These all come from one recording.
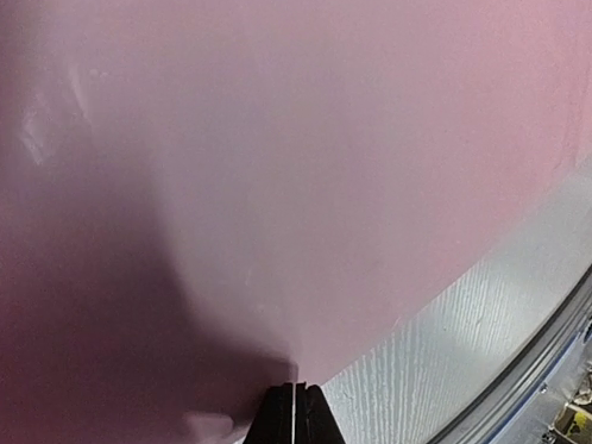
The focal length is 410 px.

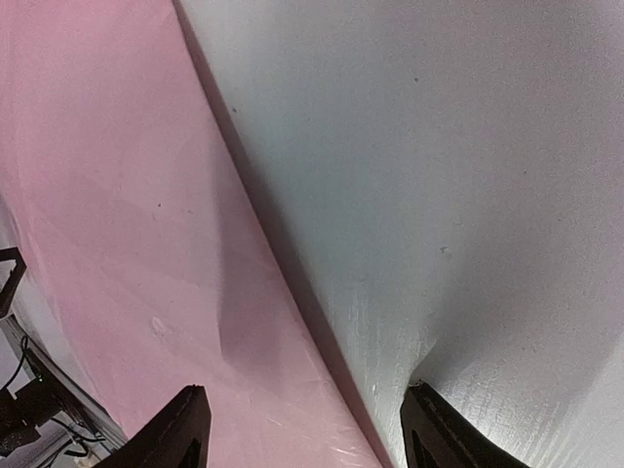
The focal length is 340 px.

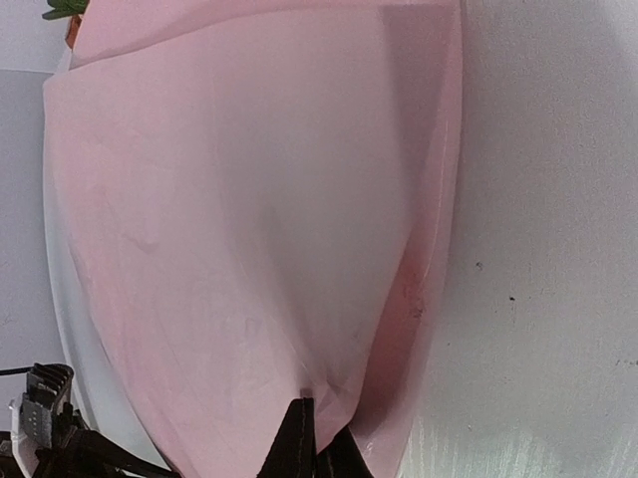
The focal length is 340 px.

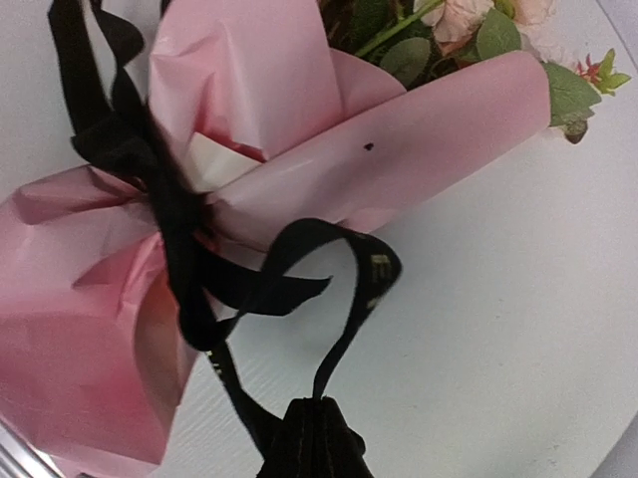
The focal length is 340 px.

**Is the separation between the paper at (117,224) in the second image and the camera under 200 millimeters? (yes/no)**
yes

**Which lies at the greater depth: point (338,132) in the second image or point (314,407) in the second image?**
The more distant is point (314,407) in the second image.

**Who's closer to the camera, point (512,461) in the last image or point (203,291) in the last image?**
Point (203,291) in the last image is nearer the lens.

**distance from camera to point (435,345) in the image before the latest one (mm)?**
Around 96 millimeters.

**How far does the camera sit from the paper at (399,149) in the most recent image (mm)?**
Roughly 130 millimeters from the viewpoint.

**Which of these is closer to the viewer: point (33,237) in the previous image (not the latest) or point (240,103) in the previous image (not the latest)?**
Point (240,103) in the previous image (not the latest) is closest.

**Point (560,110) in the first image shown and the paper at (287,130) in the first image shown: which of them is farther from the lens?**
My answer is point (560,110) in the first image shown.

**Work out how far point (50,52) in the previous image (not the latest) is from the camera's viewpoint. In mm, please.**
Maybe 464 millimeters.

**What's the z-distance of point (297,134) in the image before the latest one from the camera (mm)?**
Roughly 119 millimeters.

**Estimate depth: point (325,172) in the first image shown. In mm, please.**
It's 97 millimeters away.

